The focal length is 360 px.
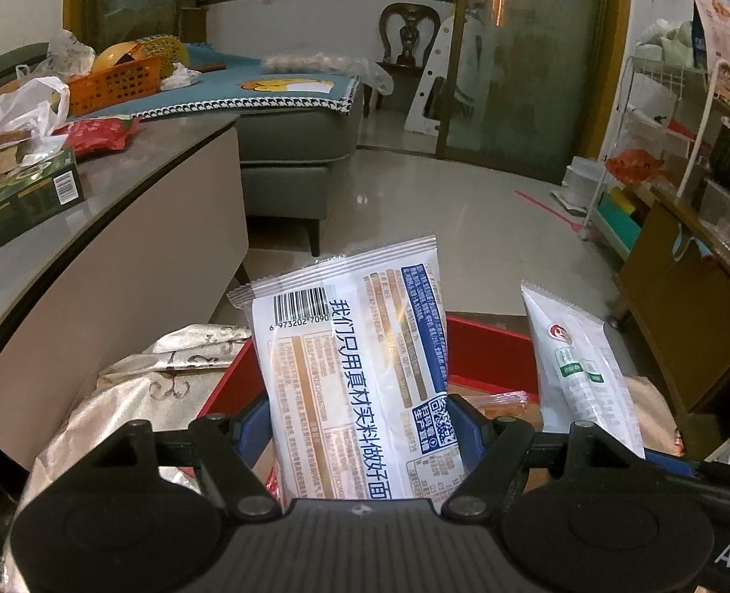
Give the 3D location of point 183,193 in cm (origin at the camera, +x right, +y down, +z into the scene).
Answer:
(-24.7, -14.3, 43.4)

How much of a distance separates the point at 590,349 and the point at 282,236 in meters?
0.911

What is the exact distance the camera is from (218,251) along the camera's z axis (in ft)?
1.927

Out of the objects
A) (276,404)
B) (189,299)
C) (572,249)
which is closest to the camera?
(276,404)

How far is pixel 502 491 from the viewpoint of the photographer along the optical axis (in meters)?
0.061

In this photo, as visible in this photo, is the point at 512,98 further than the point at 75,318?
Yes

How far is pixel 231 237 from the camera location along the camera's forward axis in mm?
639

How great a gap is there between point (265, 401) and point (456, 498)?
8.9 centimetres

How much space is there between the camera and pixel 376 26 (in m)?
2.197

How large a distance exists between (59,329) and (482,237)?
110.4 centimetres

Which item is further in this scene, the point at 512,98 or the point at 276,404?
the point at 512,98

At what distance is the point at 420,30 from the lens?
218.2cm

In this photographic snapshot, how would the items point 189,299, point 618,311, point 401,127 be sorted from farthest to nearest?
point 401,127, point 618,311, point 189,299

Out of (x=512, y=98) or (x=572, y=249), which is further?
(x=512, y=98)

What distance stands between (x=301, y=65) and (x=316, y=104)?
0.437 meters

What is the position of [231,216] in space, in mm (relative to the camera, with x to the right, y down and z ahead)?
(-244, -149, 616)

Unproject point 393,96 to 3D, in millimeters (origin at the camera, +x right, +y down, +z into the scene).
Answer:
(222, -1535, 2446)

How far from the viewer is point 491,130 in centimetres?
158.1

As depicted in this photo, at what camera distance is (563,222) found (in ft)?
4.160

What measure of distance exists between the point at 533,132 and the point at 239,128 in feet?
4.869

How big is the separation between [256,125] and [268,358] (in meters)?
0.659

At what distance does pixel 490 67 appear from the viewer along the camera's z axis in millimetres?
1400

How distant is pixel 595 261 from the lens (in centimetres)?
106.7
